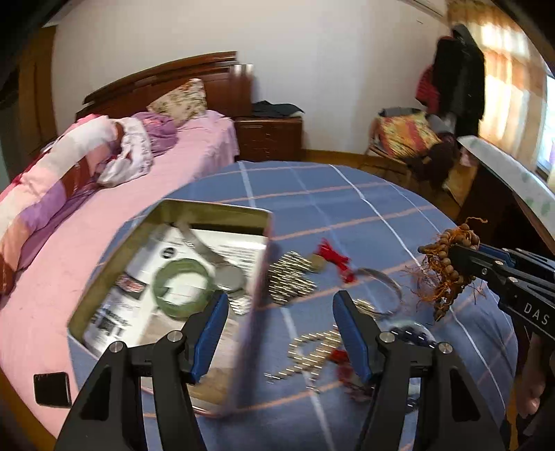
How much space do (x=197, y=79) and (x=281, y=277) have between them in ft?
5.835

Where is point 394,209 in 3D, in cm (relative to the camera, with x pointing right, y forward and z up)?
(19.0, 31.4, 5.0)

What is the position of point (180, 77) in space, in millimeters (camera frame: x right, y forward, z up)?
(-827, 1255, 1348)

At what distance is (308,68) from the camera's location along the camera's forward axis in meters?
1.423

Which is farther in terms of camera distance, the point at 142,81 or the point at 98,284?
the point at 142,81

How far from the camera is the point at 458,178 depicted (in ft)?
4.947

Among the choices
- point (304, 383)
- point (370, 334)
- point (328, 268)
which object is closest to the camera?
point (370, 334)

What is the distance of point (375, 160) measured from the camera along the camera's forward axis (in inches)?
70.80

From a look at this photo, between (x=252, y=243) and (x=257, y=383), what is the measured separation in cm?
15.1

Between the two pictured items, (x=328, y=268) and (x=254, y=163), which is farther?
(x=254, y=163)

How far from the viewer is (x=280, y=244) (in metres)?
0.254

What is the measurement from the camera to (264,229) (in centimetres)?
24.1

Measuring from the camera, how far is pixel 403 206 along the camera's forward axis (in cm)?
32.0

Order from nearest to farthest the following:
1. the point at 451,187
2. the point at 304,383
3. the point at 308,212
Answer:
the point at 304,383 → the point at 308,212 → the point at 451,187

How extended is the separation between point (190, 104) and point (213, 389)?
1.685m

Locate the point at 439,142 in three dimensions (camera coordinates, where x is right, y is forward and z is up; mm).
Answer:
(975, 934, 592)

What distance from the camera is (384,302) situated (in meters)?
0.195

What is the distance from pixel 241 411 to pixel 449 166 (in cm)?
146.1

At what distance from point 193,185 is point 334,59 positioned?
6.329 ft

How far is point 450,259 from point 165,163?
3.324 feet

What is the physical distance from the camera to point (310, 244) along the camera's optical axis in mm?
255

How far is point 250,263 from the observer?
22.5 centimetres

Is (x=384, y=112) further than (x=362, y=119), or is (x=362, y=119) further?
(x=362, y=119)
